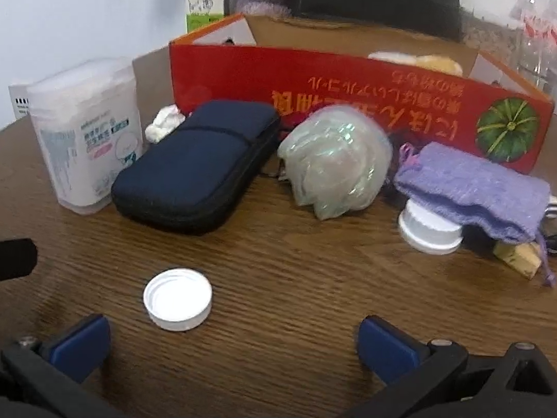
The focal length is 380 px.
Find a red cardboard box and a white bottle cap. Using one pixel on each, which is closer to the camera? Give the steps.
Red cardboard box: at (364, 97), depth ≈ 27.2 cm
White bottle cap: at (178, 298), depth ≈ 16.6 cm
Comparison: 16.6 < 27.2
Answer: white bottle cap
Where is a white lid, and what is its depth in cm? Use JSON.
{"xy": [431, 228], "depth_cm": 19.1}
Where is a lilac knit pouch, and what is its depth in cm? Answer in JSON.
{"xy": [474, 190], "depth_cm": 18.9}
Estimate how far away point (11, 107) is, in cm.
114.5
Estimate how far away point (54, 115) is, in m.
0.19
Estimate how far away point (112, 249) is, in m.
0.20
